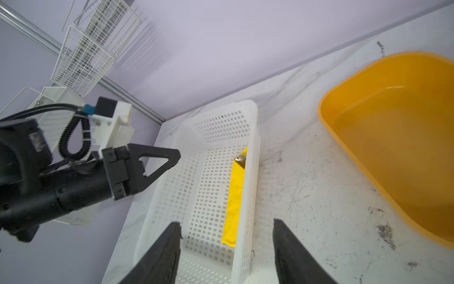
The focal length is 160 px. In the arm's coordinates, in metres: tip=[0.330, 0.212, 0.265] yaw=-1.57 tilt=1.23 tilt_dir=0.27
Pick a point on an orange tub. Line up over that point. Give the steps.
Orange tub: at (386, 113)
Where the gripper would land: (316, 255)
Error right in the image ≈ 0.178 m
Error up in the image ≈ 0.182 m
Image right, in the arm's axes = (cos(yaw), sin(yaw)) = (cos(-1.57), sin(-1.57)) = (0.001, -1.000)
Image up, in the arm's axes = (-sin(yaw), cos(yaw)) = (1.000, 0.001)
Move = error right · image right + error up · image up = 0.178 · (0.001, -1.000) + 0.182 · (1.000, 0.001) = (0.182, -0.178) m
New position = tip + move = (0.330, 0.212) + (0.182, -0.178) = (0.512, 0.034) m
Distance to move = √(0.182² + (-0.178)²) = 0.255 m
Lined up before moving (within 0.02 m)? 0.255 ≥ 0.02, so no
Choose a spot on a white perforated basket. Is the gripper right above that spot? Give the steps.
White perforated basket: at (213, 136)
Where the gripper would land: (316, 255)
Error right in the image ≈ -0.178 m
Error up in the image ≈ 0.276 m
Image right, in the arm's axes = (cos(yaw), sin(yaw)) = (cos(-1.57), sin(-1.57)) = (0.001, -1.000)
Image up, in the arm's axes = (-sin(yaw), cos(yaw)) = (1.000, 0.001)
Move = error right · image right + error up · image up = -0.178 · (0.001, -1.000) + 0.276 · (1.000, 0.001) = (0.276, 0.178) m
New position = tip + move = (0.330, 0.212) + (0.276, 0.178) = (0.606, 0.390) m
Distance to move = √(0.276² + 0.178²) = 0.328 m
Lined up (within 0.02 m)? 0.328 ≥ 0.02, so no
